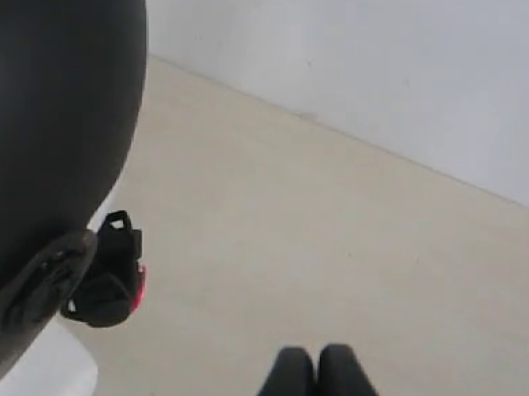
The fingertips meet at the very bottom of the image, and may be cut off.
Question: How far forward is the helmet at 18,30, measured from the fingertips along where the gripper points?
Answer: Approximately 9.0 centimetres.

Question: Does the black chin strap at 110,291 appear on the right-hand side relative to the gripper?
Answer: No.

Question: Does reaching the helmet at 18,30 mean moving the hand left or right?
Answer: Left.

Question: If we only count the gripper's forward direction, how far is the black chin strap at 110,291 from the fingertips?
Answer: Approximately 17.3 centimetres.

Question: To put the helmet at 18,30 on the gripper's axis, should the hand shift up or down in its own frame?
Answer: Up.

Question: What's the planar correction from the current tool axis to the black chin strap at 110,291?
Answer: 9.3 centimetres left and 6.8 centimetres down.

